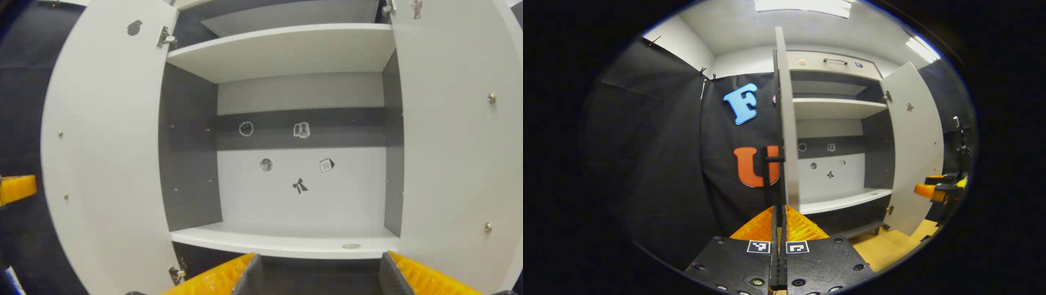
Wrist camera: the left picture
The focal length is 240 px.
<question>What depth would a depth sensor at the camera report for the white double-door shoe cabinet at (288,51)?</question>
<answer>47.1 centimeters</answer>
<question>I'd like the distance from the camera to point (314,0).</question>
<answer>44.5 centimeters</answer>
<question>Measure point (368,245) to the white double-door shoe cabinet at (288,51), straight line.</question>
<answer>48.7 centimeters</answer>
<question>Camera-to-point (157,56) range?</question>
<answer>44.1 centimeters</answer>
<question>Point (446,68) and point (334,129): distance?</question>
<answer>47.6 centimeters</answer>
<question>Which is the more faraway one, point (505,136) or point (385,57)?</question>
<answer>Point (385,57)</answer>
